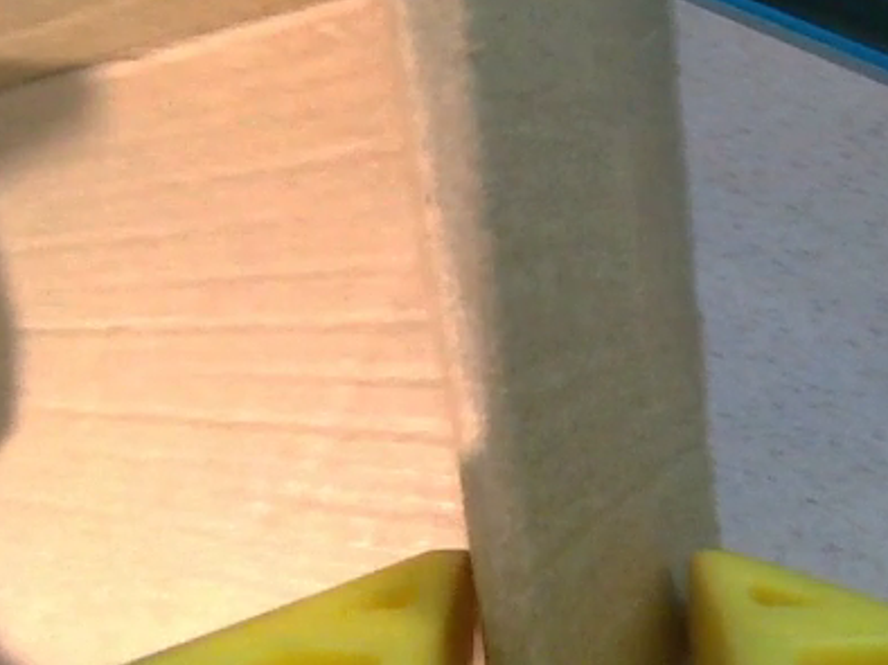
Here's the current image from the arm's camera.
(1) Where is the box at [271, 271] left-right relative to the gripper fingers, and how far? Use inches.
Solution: left: 1.9
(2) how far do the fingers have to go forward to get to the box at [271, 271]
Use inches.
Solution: 2.3
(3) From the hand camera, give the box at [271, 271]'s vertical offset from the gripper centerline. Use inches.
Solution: up: 0.4
